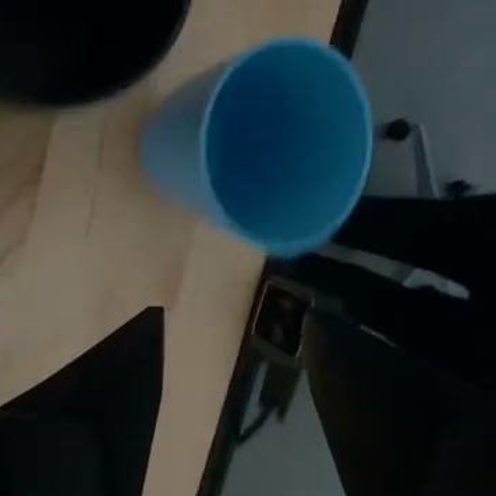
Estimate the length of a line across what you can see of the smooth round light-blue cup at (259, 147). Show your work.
True span ≈ 7.4 cm
Edge pixels: (217, 223), (319, 42)
Span in the image = √((319 − 217)² + (223 − 42)²) = 208 px
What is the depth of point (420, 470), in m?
0.062
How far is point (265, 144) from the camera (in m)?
0.229
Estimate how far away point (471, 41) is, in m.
1.281
